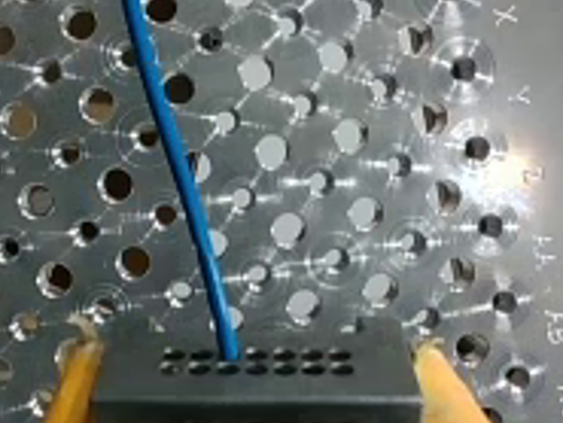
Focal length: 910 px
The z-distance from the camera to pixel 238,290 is 9 in.
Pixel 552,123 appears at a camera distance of 9 in.
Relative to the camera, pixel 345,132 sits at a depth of 9 in.
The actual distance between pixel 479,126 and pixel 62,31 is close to 4 in.
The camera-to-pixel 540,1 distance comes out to 9 in.
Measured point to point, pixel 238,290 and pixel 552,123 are 4 in apart.
